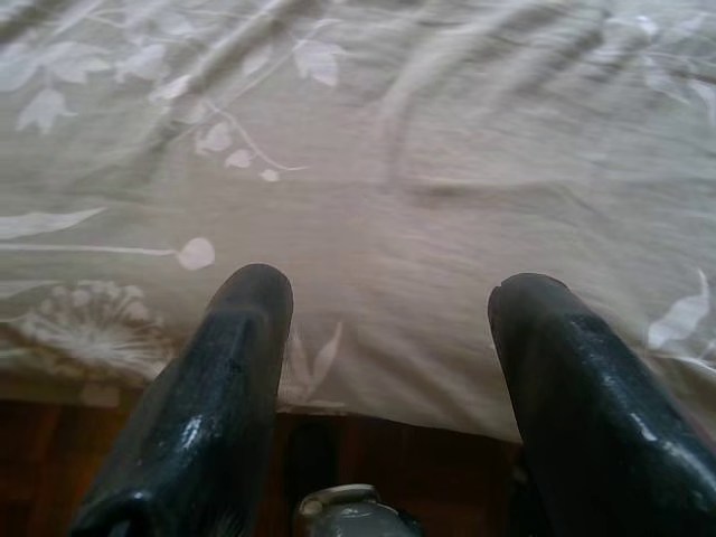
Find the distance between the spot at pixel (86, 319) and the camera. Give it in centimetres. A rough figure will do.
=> 27
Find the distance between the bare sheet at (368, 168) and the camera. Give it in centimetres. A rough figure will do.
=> 29
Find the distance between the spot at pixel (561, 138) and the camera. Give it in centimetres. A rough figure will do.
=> 31
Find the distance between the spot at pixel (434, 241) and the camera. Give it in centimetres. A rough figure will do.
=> 29
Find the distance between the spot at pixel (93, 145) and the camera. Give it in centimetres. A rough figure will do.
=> 28
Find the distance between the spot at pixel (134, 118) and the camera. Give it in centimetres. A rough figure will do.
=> 29
